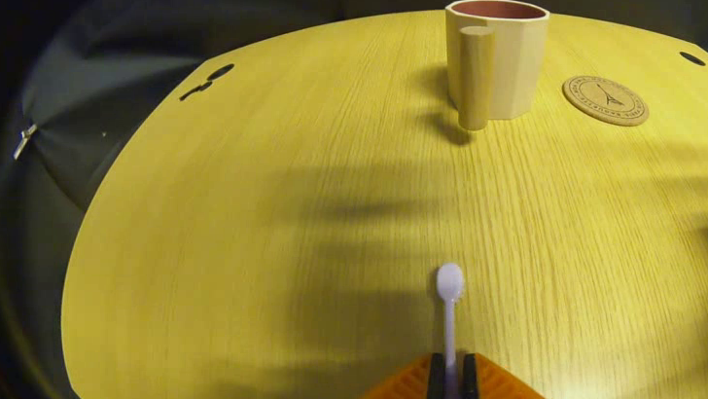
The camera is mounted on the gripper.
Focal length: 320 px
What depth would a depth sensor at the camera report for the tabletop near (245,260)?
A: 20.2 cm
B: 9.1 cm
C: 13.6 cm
A

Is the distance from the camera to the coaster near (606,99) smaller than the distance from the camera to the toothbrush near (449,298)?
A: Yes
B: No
B

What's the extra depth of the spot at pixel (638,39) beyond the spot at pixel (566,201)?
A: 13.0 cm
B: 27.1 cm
A

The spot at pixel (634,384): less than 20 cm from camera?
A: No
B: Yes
B

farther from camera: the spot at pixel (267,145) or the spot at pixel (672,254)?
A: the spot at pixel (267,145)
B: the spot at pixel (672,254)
A

